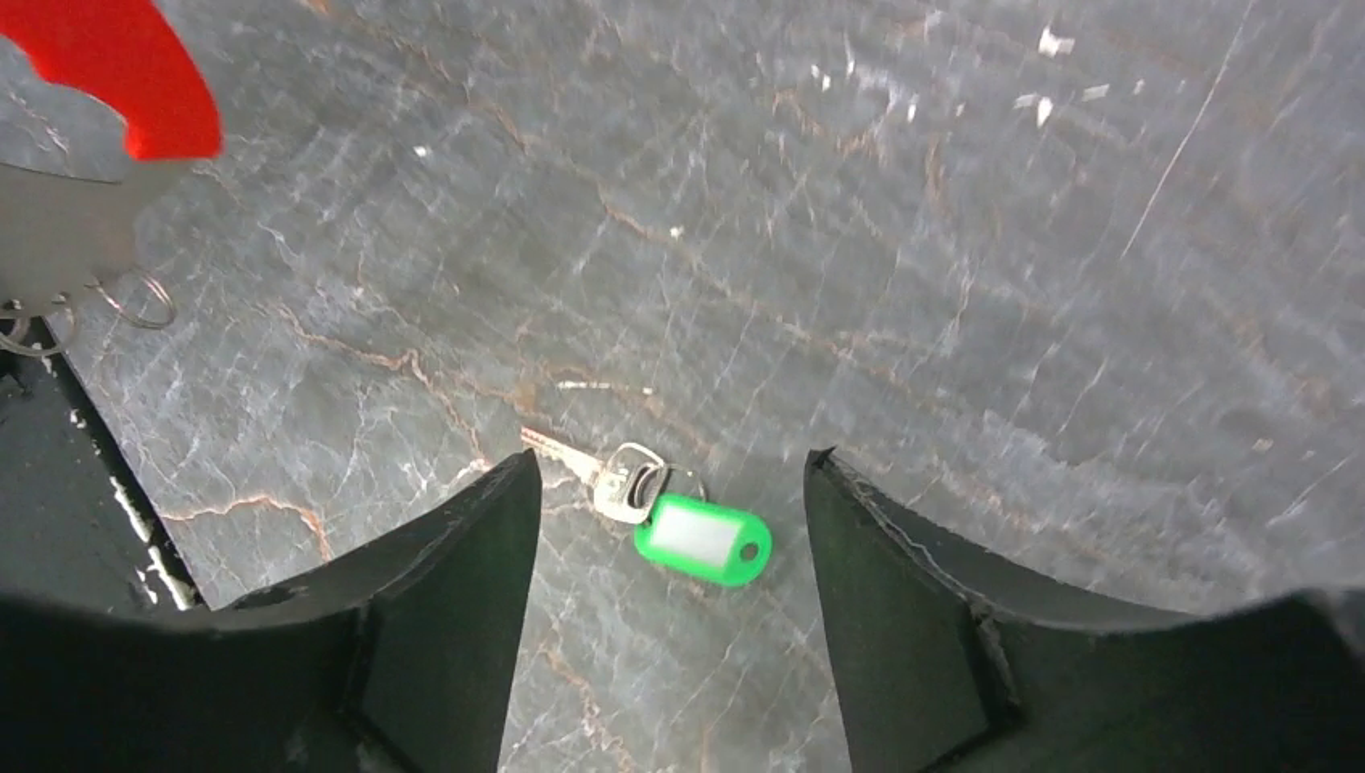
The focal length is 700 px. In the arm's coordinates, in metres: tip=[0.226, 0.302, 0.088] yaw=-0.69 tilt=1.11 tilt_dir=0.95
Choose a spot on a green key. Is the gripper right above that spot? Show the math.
Green key: pixel (699, 538)
Where the gripper would land: (707, 492)
Offset right in the image ≈ -0.001 m
Offset up in the image ≈ -0.015 m
Image right, in the arm's axes = (cos(yaw), sin(yaw)) = (cos(-0.69), sin(-0.69)) = (0.771, -0.637)
Image up, in the arm's axes = (-sin(yaw), cos(yaw)) = (0.637, 0.771)
Move = offset right × image right + offset up × image up = -0.001 × (0.771, -0.637) + (-0.015) × (0.637, 0.771) = (-0.010, -0.011) m
Goal = tip + move = (0.226, 0.302) + (-0.010, -0.011) = (0.216, 0.291) m
Length of the move = √((-0.010)² + (-0.011)²) = 0.015 m
Lined up (within 0.02 m)? 0.015 < 0.02, so yes
